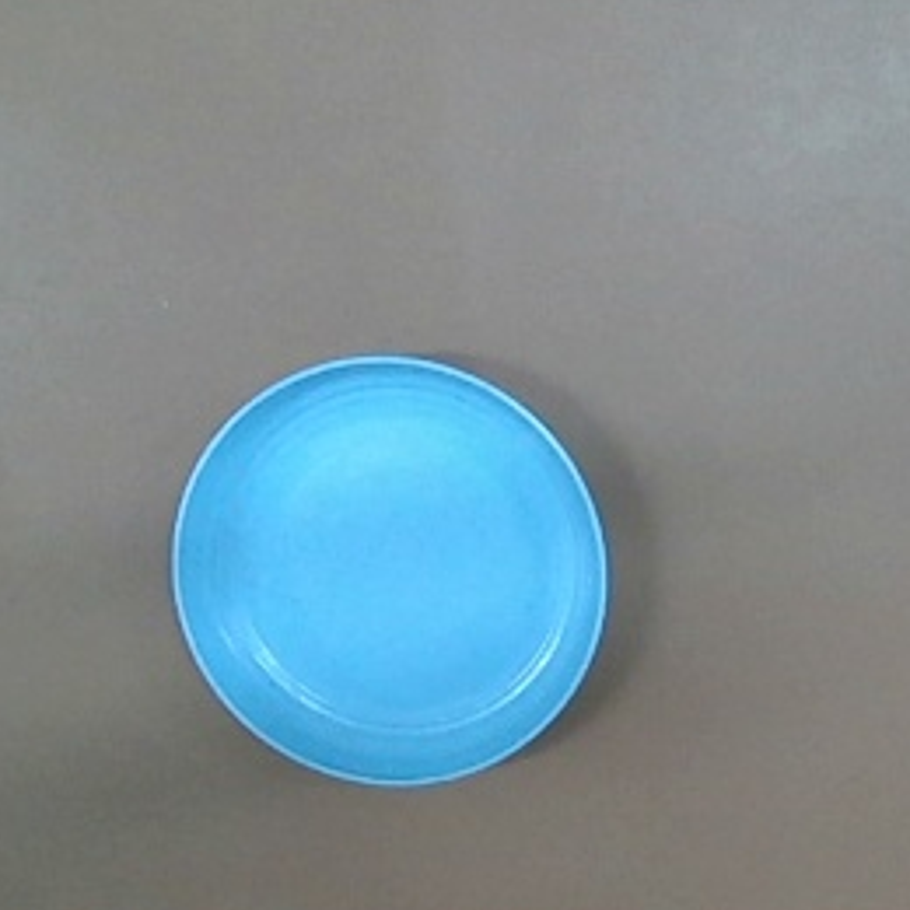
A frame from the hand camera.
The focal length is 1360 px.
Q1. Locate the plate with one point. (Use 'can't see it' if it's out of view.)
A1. (390,572)

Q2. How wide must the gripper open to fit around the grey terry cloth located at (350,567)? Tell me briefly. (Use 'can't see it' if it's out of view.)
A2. can't see it

